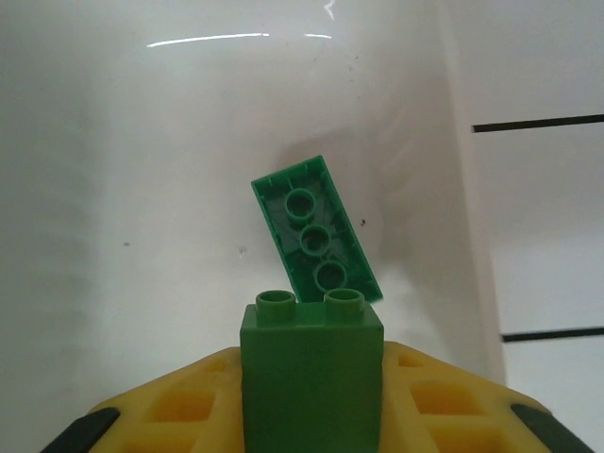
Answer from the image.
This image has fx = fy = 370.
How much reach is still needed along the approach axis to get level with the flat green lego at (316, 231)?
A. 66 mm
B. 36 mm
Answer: A
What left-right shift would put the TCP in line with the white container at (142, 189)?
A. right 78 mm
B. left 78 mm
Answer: B
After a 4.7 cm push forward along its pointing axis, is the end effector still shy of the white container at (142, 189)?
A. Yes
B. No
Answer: A
